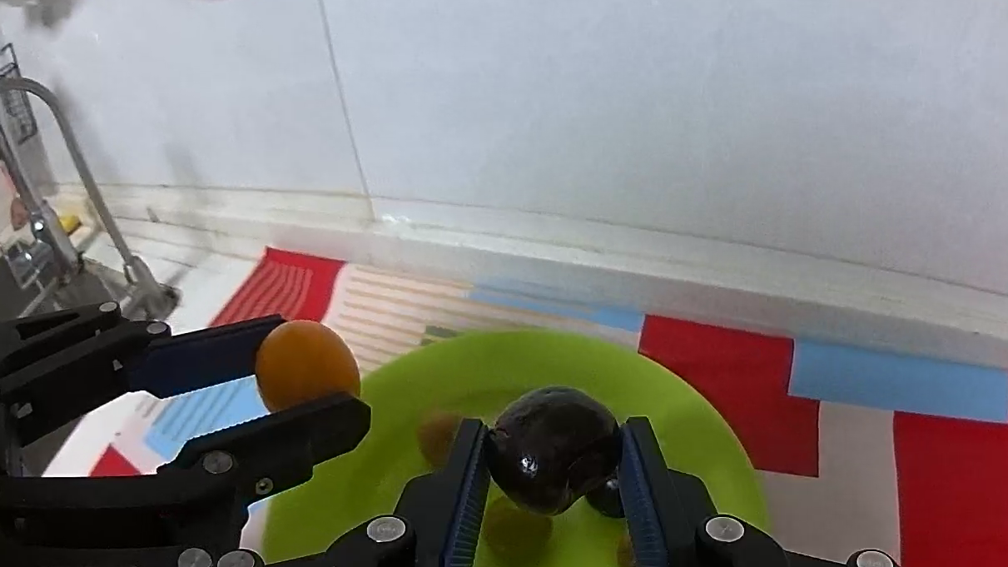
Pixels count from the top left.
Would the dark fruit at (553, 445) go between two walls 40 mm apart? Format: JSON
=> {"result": true}
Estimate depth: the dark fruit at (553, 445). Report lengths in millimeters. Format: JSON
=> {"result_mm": 108}
